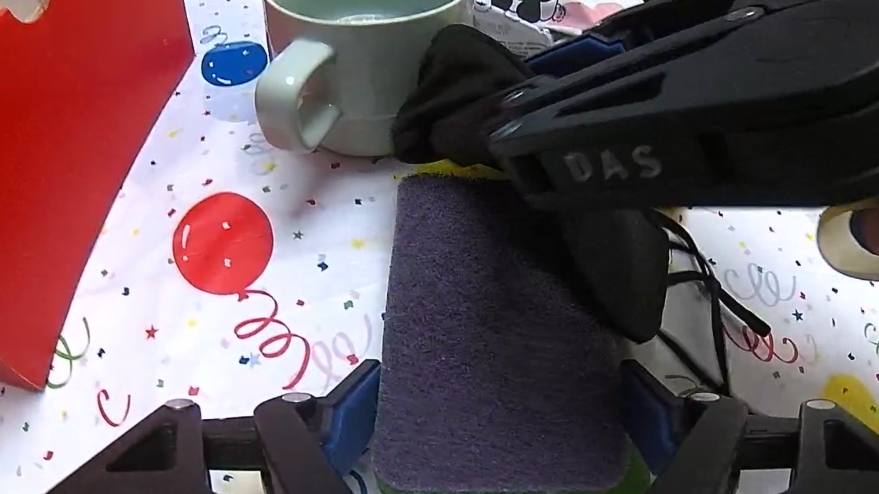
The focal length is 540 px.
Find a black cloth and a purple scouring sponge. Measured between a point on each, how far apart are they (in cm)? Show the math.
Black cloth: pixel (463, 68), depth ≈ 15.7 cm
Purple scouring sponge: pixel (492, 310), depth ≈ 14.6 cm
Difference in the image plane ≈ 7.2 cm
Depth difference = 15.7 - 14.6 = 1.1 cm
Total distance = sqrt(difference in the image plane^2 + depth difference^2) = sqrt(7.2^2 + 1.1^2) = 7.3 cm
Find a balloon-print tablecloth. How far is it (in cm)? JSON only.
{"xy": [235, 338], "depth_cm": 16.7}
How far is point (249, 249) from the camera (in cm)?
18.9
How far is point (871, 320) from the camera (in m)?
0.212
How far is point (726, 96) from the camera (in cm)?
7.0
